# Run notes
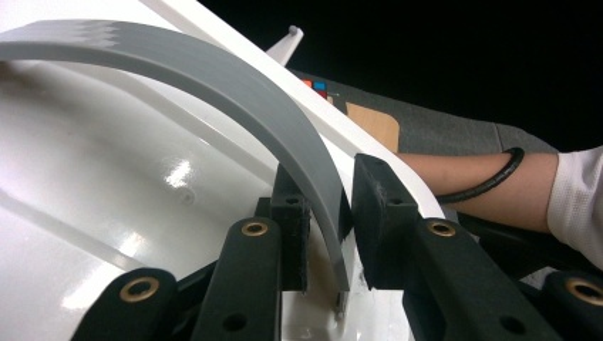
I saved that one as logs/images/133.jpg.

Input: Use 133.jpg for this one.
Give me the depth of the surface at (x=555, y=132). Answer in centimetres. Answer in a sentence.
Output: It's roughly 118 cm from the lens.
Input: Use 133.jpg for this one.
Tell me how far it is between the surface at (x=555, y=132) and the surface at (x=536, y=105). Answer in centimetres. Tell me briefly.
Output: Around 16 cm, point to point.
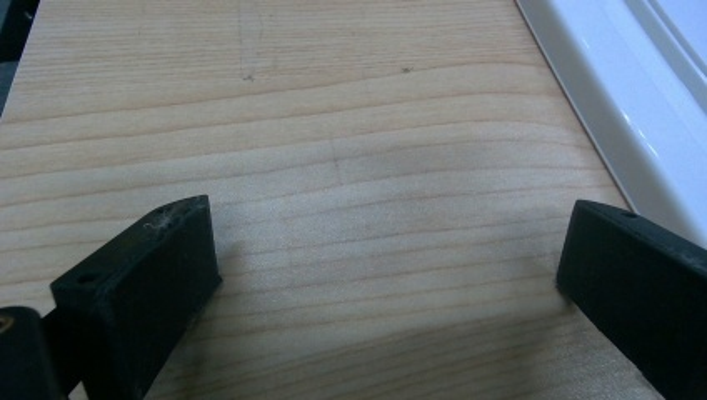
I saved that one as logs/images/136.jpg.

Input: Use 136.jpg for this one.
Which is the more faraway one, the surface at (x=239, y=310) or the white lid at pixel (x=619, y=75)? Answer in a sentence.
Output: The white lid at pixel (x=619, y=75) is further.
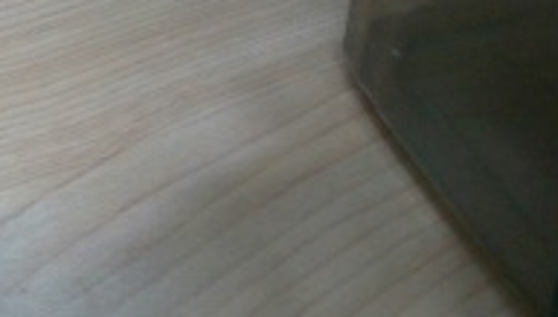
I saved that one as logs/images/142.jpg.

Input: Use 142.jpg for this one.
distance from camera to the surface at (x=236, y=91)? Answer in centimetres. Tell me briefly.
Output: Depth: 16 cm.
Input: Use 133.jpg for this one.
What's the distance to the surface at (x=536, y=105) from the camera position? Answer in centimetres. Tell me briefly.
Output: Approximately 112 cm.
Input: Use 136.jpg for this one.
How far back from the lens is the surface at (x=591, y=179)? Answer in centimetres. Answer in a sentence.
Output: It's roughly 11 cm from the lens.
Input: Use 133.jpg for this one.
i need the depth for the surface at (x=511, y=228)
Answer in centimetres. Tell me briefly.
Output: About 38 cm from the camera.
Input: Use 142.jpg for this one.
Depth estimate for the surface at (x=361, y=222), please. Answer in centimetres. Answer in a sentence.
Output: I'd say 14 cm.
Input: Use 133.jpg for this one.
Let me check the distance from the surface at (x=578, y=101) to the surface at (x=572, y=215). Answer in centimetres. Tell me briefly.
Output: Somewhere around 100 cm.
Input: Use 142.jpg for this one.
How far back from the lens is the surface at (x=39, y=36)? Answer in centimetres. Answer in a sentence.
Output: The depth is 16 cm.
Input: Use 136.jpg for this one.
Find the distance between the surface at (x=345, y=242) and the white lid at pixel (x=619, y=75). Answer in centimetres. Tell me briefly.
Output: 10 cm or so.
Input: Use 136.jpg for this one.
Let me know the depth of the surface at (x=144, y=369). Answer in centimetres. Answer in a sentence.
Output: It's about 6 cm away.
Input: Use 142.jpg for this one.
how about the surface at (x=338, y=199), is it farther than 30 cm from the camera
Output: No
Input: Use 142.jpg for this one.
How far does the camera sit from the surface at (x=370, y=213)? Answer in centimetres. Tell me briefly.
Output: About 14 cm.
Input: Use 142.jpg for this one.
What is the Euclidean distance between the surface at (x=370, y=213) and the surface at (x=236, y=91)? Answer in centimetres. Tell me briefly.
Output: Looks like 4 cm.
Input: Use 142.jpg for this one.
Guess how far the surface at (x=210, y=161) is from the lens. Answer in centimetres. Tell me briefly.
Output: Close to 15 cm.
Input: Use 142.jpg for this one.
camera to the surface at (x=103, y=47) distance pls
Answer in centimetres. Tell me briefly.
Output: Maybe 16 cm.
